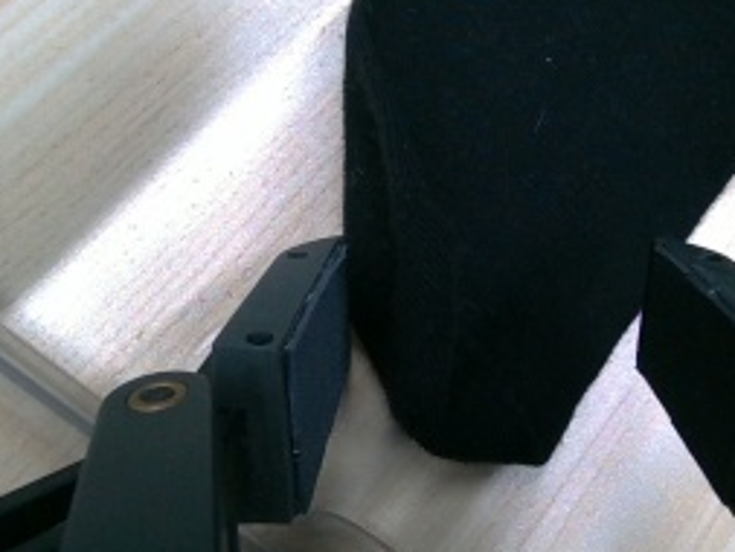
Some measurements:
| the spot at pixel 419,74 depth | 4.3 inches |
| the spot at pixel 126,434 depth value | 2.6 inches |
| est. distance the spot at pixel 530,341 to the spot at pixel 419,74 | 1.9 inches |
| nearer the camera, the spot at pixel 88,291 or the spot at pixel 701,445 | the spot at pixel 701,445 |
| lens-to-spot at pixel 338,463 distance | 4.3 inches |
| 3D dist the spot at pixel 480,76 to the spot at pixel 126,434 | 3.2 inches |
